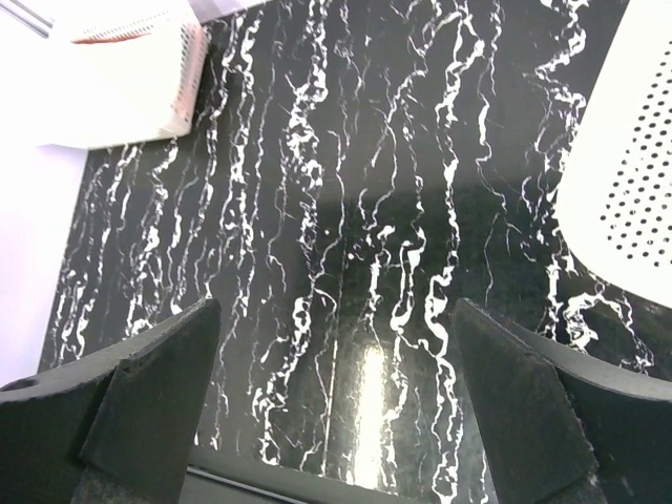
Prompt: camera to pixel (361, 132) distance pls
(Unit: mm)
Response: 545 millimeters

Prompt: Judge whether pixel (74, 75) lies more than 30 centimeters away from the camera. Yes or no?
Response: Yes

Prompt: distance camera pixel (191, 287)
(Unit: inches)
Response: 24.2 inches

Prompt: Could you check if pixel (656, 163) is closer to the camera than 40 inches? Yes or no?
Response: Yes

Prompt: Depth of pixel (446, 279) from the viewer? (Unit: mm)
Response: 454 millimeters

